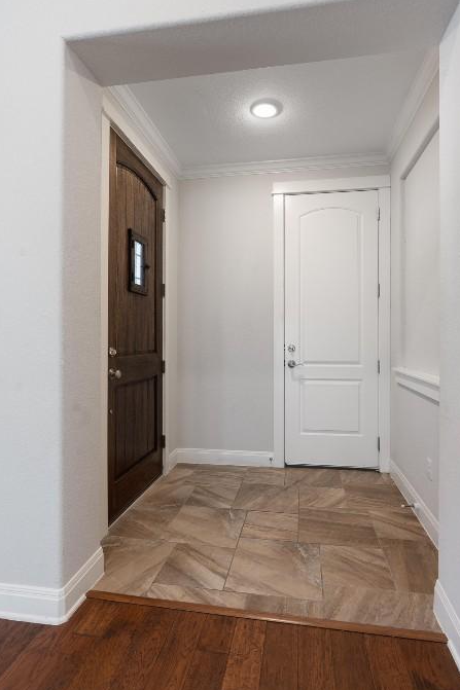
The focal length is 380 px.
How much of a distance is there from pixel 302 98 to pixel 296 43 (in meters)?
0.89

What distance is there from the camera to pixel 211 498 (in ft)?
8.66

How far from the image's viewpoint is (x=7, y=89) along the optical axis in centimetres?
147

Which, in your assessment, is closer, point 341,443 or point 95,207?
point 95,207

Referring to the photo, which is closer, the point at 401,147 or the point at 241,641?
the point at 241,641

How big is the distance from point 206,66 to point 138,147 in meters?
1.08

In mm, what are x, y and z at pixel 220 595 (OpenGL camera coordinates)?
(-36, -1046, -1643)

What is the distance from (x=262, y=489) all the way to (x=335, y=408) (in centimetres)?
89

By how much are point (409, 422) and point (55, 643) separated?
220 cm

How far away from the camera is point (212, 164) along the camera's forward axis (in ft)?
10.3

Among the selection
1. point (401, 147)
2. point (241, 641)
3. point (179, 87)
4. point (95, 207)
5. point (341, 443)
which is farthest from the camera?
point (341, 443)

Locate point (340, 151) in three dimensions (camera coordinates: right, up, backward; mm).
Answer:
(880, 1547, -2901)

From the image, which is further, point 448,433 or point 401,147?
point 401,147

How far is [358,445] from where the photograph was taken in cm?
309

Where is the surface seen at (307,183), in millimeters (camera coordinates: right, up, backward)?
(640, 1339, -3029)

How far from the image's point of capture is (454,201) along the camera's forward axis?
51.7 inches

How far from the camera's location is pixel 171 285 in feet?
10.4

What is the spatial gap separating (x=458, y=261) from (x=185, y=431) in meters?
2.62

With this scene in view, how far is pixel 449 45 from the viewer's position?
4.31 feet

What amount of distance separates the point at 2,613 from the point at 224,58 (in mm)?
2398

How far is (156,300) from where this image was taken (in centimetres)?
292

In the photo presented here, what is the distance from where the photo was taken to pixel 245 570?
1.82 metres

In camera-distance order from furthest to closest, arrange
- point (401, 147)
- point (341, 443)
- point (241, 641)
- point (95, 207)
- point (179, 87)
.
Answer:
1. point (341, 443)
2. point (401, 147)
3. point (179, 87)
4. point (95, 207)
5. point (241, 641)
